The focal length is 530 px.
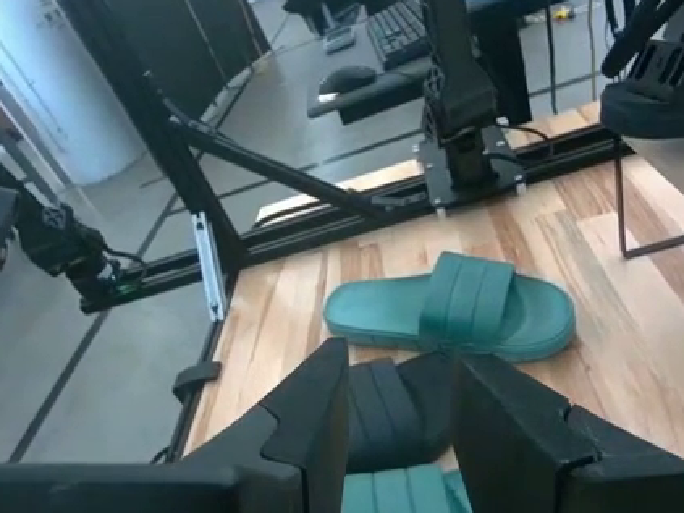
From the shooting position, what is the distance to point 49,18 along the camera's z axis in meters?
4.021

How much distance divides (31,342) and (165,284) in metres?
2.413

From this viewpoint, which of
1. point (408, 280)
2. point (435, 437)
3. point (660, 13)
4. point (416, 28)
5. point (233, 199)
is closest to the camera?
point (660, 13)

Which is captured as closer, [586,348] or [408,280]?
[586,348]

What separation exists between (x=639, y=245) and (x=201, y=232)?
54.1 cm

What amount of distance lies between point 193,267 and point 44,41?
4131 millimetres

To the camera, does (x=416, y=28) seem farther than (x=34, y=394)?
No

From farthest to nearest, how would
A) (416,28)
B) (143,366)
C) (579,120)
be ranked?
(143,366) > (416,28) > (579,120)

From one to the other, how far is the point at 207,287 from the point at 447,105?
0.391 m

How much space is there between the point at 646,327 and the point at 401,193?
1.292ft

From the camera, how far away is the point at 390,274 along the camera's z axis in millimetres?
652

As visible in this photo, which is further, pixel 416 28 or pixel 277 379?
pixel 416 28

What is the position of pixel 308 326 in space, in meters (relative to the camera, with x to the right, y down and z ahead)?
(-0.041, 0.083, 0.628)

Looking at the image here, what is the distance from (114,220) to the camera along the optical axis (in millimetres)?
3821

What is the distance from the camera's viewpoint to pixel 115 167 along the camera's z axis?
4.601 meters

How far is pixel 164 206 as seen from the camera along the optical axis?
3707 millimetres

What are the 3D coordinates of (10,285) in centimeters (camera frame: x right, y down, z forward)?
(-222.6, 19.6, 351.6)

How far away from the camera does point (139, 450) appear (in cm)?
183.4

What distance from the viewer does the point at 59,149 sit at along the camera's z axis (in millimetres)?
4215

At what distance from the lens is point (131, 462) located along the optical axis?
5.915 feet

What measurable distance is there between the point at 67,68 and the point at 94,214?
1.180 metres

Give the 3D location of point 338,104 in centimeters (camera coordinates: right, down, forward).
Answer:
(-0.7, -30.4, 105.8)

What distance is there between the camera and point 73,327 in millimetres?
2738
